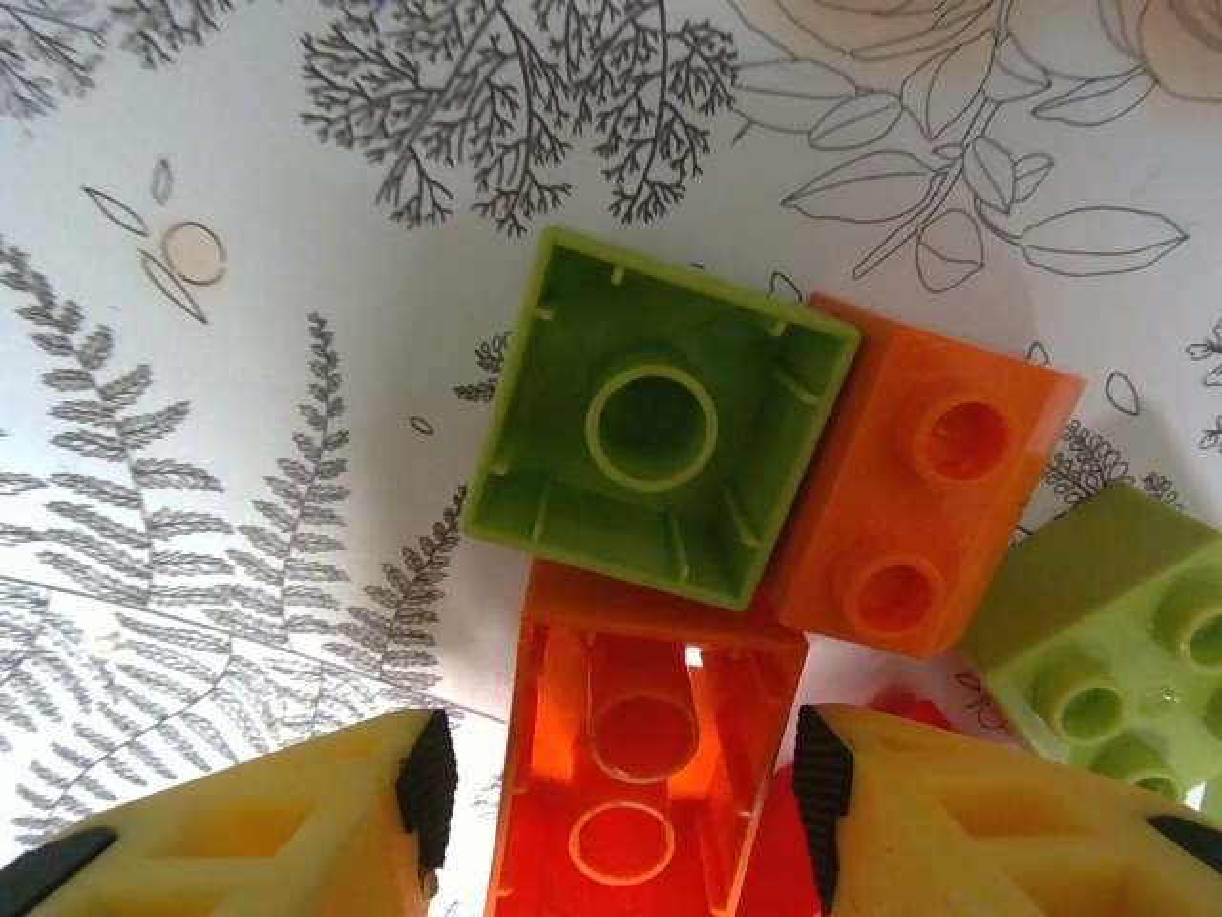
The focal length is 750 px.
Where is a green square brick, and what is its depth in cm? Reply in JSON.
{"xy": [663, 438], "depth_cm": 8.3}
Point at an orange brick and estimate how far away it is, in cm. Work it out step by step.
Location: (652, 696)
Opposite edges: (510, 738), (769, 773)
Apparent size = √((769 − 510)² + (773 − 738)²) = 261 px
True size ≈ 3.0 cm
Depth = focal length × true size ÷ apparent size = 750 × 3.0 ÷ 261 = 8.6 cm
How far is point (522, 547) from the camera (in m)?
0.076
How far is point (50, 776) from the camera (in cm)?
11.2
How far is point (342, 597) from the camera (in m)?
0.104
